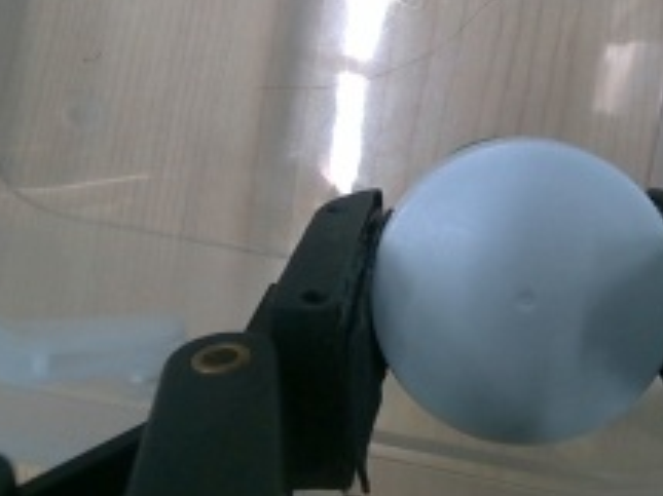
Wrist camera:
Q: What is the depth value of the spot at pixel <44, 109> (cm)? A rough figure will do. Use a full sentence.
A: The estimated depth of the spot at pixel <44, 109> from the camera is 18 cm.
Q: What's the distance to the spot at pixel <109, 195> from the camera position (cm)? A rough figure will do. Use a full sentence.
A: The spot at pixel <109, 195> has a depth from the camera of 18 cm.
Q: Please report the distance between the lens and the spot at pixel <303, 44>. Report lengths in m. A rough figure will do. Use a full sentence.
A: The camera sees the spot at pixel <303, 44> at a depth of 0.17 m.
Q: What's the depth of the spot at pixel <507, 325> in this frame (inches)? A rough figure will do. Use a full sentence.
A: The range from the camera to the spot at pixel <507, 325> is 3 in.
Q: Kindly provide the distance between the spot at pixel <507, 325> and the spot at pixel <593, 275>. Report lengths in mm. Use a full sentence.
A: The spot at pixel <507, 325> and the spot at pixel <593, 275> are 13 mm apart.
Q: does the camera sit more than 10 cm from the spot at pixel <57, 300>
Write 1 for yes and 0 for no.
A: 1
